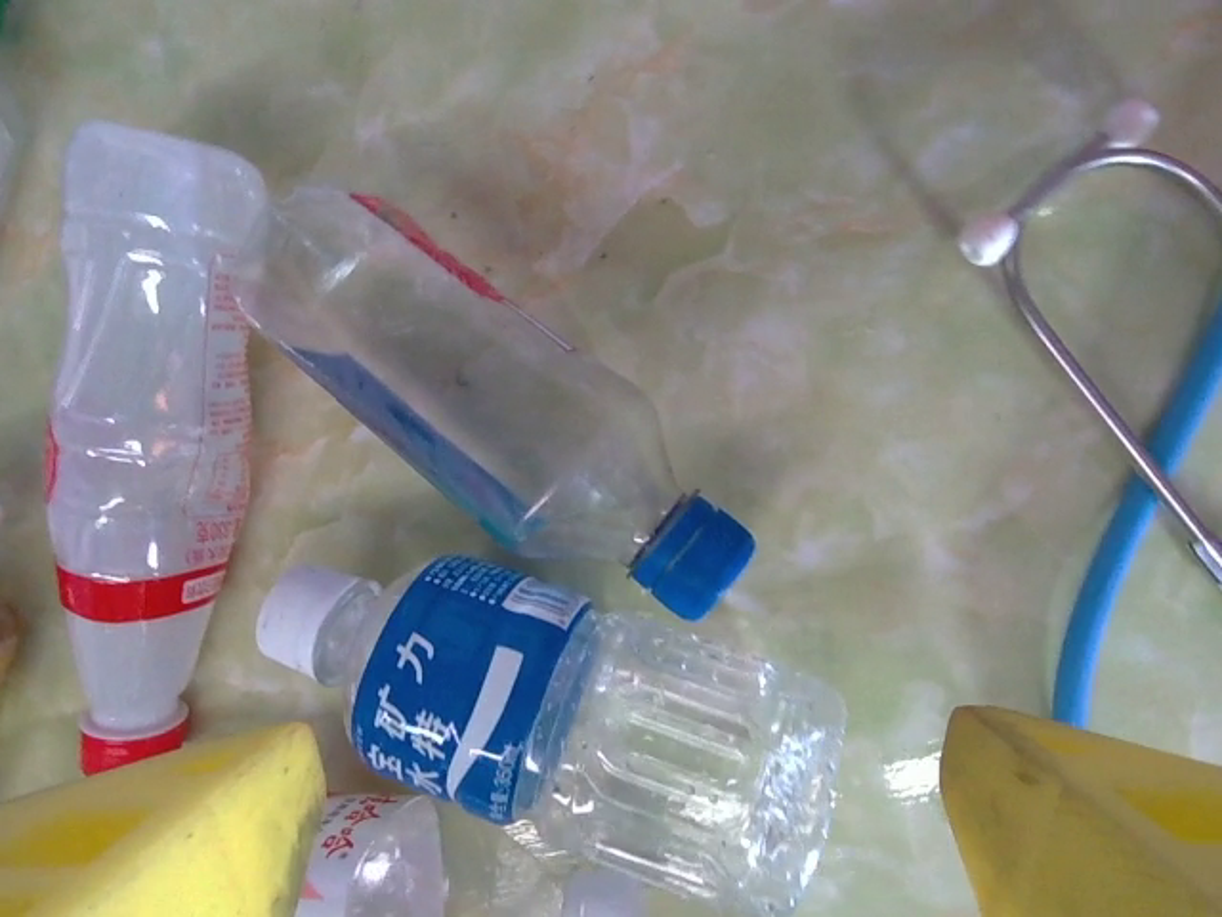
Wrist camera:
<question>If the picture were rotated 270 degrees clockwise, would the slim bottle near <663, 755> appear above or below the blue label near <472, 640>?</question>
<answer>Above.</answer>
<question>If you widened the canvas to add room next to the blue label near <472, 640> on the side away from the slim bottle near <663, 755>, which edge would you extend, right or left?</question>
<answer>Left.</answer>
